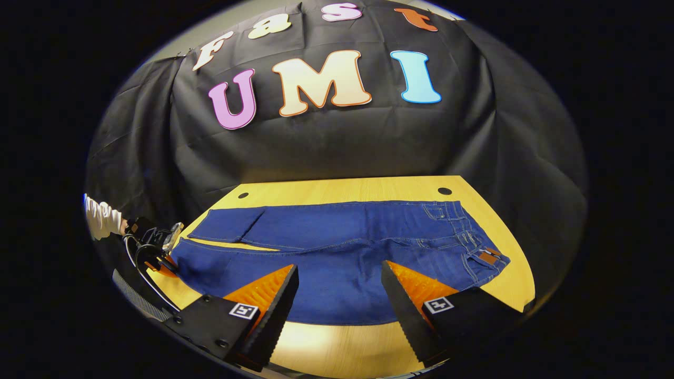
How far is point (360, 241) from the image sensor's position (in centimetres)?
33.1

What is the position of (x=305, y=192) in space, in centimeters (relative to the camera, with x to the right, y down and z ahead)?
(-12.3, -0.5, 63.5)

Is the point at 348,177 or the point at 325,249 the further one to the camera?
the point at 348,177

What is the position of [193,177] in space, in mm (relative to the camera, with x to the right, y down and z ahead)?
(-799, -100, 675)

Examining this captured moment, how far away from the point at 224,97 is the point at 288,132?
0.377m

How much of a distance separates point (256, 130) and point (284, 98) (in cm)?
19.1

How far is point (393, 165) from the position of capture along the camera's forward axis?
0.625 m

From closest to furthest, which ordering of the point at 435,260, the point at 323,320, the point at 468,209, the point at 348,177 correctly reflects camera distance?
the point at 323,320 < the point at 435,260 < the point at 468,209 < the point at 348,177

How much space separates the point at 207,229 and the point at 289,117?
0.569 meters

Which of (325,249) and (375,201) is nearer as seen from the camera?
(325,249)

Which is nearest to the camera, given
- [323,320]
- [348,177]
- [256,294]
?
[256,294]

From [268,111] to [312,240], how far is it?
0.557 meters

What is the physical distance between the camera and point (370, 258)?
1.013 ft

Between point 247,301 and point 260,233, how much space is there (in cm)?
40.3

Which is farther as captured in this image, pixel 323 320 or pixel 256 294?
pixel 323 320

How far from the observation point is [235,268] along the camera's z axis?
0.320 meters

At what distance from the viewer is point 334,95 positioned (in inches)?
19.33

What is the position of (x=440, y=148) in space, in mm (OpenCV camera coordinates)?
(410, -202, 558)

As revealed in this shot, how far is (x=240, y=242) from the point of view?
41.8 centimetres

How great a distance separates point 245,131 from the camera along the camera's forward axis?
0.595 meters

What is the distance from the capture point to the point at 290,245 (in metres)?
0.389

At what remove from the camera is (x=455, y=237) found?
0.311 m

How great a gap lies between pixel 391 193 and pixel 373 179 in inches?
5.34
